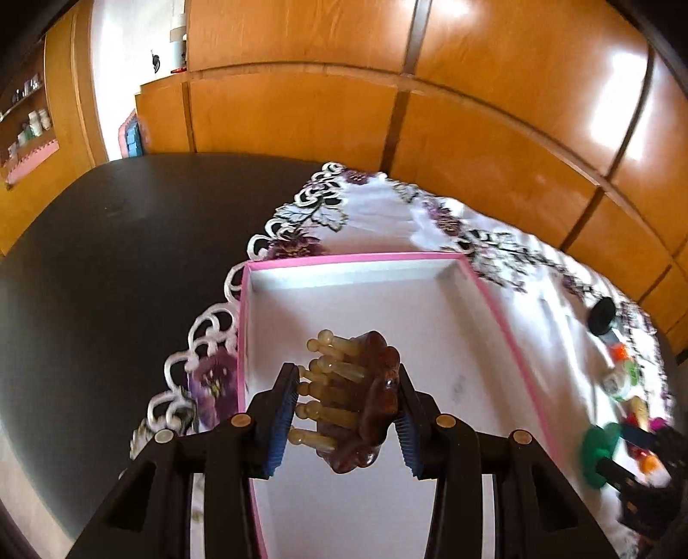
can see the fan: nope
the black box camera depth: not in the image
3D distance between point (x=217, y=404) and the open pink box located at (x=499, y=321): 22 centimeters
